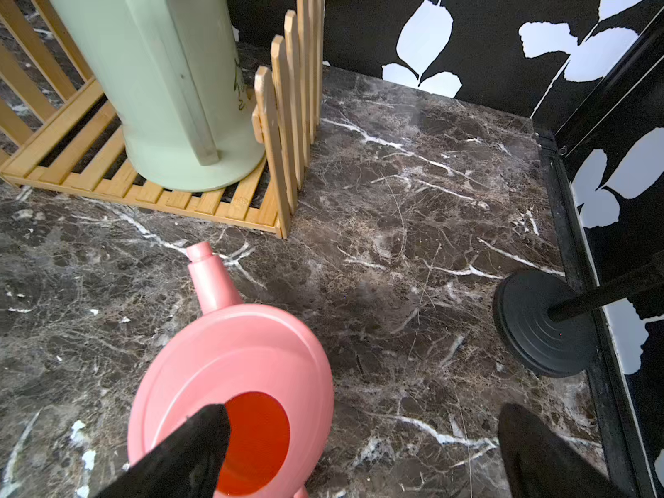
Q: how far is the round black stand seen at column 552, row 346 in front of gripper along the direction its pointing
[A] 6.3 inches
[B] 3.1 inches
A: A
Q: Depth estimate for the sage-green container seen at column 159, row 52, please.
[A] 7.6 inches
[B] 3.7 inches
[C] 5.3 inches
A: A
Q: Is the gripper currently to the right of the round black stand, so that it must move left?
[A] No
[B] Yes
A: A
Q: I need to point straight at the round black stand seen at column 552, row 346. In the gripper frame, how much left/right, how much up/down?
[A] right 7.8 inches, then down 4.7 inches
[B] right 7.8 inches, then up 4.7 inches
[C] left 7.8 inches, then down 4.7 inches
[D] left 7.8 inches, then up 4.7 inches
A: A
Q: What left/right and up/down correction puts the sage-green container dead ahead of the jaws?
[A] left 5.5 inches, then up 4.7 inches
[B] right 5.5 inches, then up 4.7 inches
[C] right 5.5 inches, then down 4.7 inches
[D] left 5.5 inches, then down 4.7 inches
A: A
